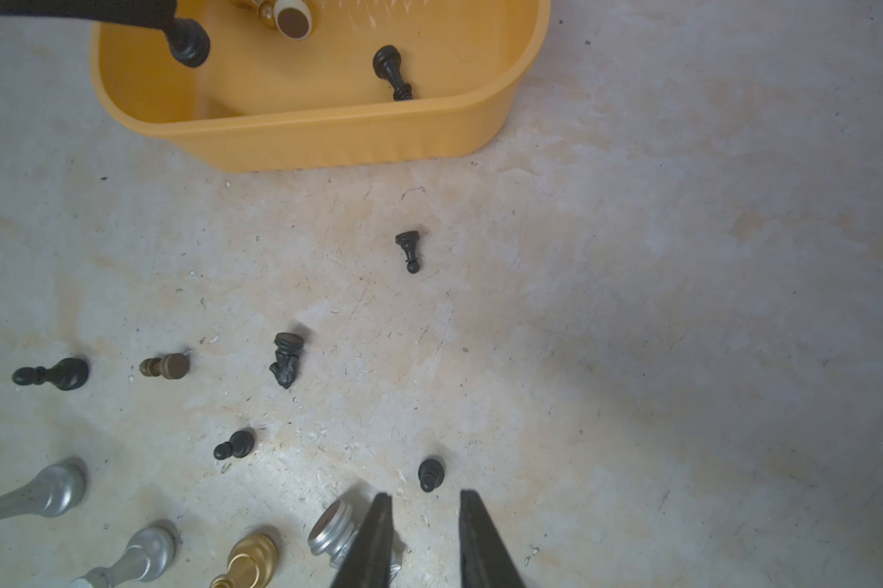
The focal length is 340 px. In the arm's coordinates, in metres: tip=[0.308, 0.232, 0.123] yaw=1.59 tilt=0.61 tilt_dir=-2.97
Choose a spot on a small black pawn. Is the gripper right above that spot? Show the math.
Small black pawn: pixel (431, 474)
Where the gripper would land: (448, 418)
Error right in the picture: about -0.010 m
Error up in the picture: about -0.028 m
Picture right, in the arm's axes = (cos(yaw), sin(yaw)) = (cos(1.59), sin(1.59)) = (-0.019, 1.000)
Picture up, in the arm's axes = (-sin(yaw), cos(yaw)) = (-1.000, -0.019)
Move = error right * picture right + error up * picture up = -0.010 * (-0.019, 1.000) + (-0.028) * (-1.000, -0.019) = (0.028, -0.009) m
Goal = tip + move = (0.308, 0.232) + (0.028, -0.009) = (0.336, 0.223) m
Distance to move = sqrt(0.028^2 + (-0.009)^2) = 0.029 m
Lined up (within 0.02 m)? 0.029 >= 0.02, so no
